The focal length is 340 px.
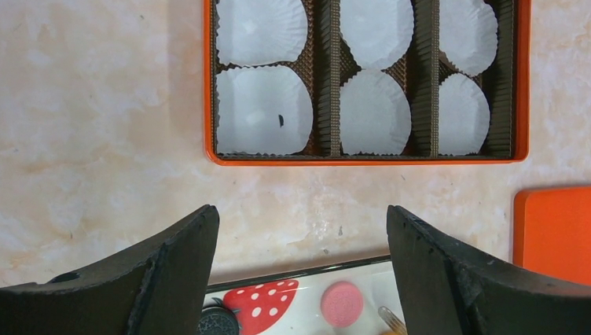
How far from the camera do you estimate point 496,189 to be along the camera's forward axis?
408 millimetres

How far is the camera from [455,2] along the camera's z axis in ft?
1.203

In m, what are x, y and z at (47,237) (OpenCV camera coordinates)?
(-0.198, 0.056, 0.271)

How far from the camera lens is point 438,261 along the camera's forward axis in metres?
0.091

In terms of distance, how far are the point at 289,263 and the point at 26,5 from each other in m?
0.306

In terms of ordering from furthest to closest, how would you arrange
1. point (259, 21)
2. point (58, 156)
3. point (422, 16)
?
point (422, 16), point (259, 21), point (58, 156)

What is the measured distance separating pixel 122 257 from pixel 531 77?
49.7cm

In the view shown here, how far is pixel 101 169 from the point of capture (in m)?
0.281

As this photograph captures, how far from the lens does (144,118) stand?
289 mm

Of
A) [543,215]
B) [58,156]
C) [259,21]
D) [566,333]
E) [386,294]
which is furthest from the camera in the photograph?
[543,215]

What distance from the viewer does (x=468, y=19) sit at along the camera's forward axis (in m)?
0.371

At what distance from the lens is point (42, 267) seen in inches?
10.64

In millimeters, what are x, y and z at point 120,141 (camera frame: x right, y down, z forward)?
(-146, -22, 285)

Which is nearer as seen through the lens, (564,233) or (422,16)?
(422,16)

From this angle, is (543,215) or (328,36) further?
(543,215)

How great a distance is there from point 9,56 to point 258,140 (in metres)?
0.201

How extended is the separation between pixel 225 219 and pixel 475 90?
29.9 centimetres

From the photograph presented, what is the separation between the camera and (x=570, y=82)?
441 millimetres

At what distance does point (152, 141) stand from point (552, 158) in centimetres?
48.1

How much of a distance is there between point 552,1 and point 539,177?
22.7cm

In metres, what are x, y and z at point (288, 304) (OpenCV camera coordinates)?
(-0.007, 0.133, 0.329)

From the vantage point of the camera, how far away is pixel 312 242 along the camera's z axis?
33.9cm

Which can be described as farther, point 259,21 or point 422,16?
point 422,16
